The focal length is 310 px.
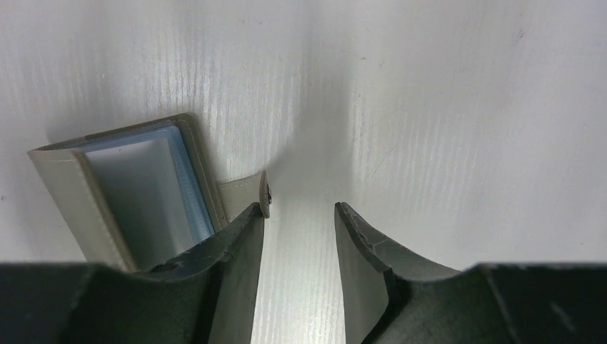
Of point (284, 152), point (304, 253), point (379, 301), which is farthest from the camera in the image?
point (304, 253)

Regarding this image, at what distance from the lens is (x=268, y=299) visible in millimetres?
195

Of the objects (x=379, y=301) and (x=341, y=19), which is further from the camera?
(x=341, y=19)

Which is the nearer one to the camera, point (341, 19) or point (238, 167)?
point (341, 19)

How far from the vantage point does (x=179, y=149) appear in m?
0.139

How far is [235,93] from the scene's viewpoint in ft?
0.505

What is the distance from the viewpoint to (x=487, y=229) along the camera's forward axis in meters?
0.181

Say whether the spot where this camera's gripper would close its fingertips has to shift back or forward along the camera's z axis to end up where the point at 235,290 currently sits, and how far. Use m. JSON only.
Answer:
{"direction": "back", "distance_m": 0.069}

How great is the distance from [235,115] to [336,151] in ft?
0.181

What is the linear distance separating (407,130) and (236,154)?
9.1 centimetres

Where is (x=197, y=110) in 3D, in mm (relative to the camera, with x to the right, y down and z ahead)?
(-53, -32, 156)

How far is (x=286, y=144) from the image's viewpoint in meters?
0.163

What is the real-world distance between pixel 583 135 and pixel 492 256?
82 millimetres

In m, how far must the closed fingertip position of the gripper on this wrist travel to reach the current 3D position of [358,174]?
0.041

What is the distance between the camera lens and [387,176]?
17.0 cm

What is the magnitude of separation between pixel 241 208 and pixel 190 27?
94 millimetres

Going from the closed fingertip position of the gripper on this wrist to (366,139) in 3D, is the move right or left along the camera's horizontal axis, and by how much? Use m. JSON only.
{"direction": "right", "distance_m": 0.036}

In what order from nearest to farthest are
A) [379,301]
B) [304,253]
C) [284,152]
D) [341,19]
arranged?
[379,301], [341,19], [284,152], [304,253]

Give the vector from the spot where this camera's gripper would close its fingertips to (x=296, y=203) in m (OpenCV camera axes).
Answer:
(-0.001, 0.000, 0.024)

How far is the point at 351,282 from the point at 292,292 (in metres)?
0.106

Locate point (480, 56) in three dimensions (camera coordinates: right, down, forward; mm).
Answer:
(87, -57, 150)

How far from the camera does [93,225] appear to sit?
13.0 cm

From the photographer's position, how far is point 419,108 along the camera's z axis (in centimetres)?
15.8

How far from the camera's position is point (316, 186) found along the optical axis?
0.560ft

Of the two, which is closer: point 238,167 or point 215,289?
point 215,289

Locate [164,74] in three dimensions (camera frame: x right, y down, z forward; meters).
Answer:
(-0.067, -0.048, 0.150)
